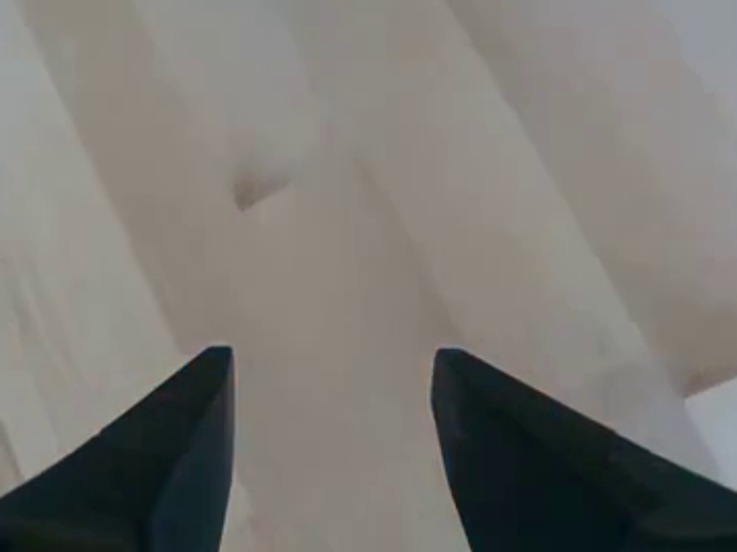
camera distance: pixel [298, 163] less than pixel [703, 13]?
Answer:
No.
